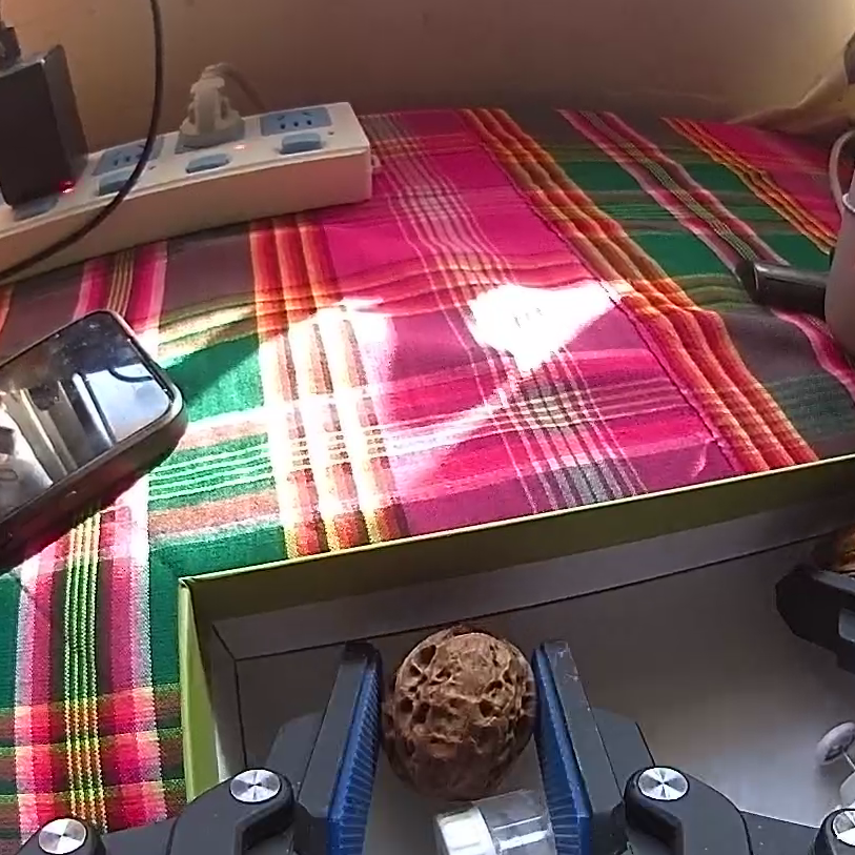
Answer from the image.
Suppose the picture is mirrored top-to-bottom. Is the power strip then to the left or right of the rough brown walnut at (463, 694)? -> Left.
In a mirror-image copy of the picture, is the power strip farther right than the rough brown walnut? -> Yes.
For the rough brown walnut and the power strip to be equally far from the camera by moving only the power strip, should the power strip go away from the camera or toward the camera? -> Toward the camera.
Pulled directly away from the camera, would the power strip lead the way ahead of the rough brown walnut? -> Yes.
